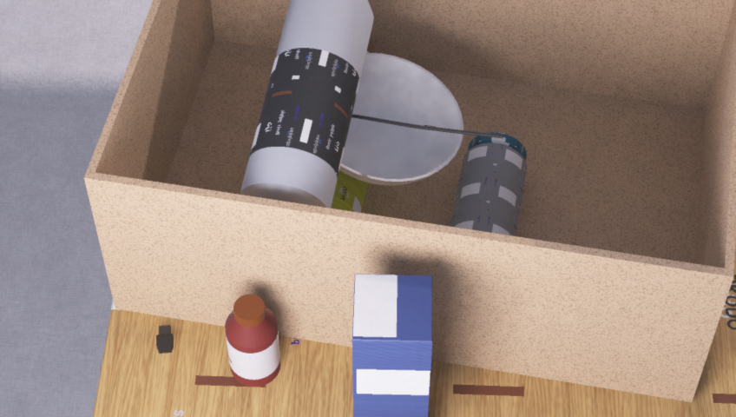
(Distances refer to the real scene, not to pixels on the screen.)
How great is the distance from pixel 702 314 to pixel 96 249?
5.036 feet

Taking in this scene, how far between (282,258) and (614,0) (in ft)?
1.58

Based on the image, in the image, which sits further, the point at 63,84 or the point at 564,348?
the point at 63,84

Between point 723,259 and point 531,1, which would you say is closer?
point 723,259

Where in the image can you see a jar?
(491, 185)

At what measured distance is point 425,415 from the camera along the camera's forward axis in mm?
1435

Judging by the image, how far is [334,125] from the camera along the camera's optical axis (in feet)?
4.81

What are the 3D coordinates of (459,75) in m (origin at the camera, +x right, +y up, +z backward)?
(0.108, 0.157, -1.788)

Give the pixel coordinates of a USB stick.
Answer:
(165, 340)

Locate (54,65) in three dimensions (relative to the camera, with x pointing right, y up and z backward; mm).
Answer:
(-616, 280, -2986)

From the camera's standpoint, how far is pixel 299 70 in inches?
58.26

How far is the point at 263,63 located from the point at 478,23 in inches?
10.43

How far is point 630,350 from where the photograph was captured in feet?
4.83

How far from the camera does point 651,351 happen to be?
146.7 centimetres

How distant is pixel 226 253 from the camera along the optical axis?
1.47 meters

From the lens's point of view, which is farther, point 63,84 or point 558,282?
point 63,84

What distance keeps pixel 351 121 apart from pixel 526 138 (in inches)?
8.75

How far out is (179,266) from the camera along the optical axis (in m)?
1.51

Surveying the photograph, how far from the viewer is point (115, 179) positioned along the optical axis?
4.649ft
